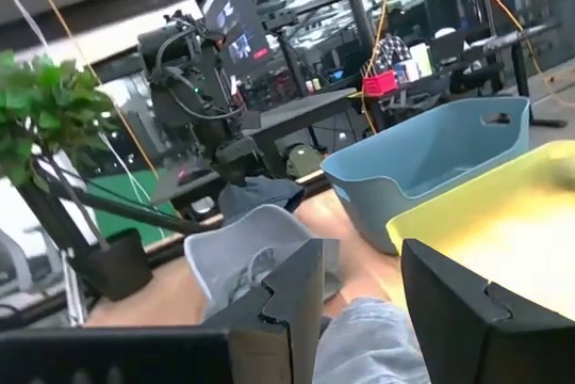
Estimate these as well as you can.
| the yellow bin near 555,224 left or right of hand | right |
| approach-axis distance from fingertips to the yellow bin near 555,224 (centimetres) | 25 |
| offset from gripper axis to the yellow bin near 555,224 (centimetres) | right by 24 and down by 11 |
